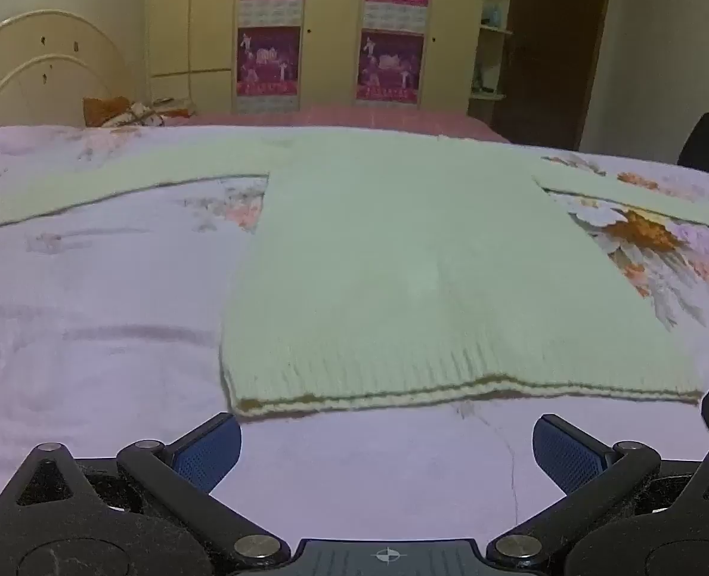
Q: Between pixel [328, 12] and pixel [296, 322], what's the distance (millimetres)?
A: Straight line: 2629 millimeters.
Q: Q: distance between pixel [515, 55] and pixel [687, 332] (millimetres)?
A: Straight line: 3259 millimeters.
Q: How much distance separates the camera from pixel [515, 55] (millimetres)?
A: Pixel [515, 55] sits about 2893 millimeters away.
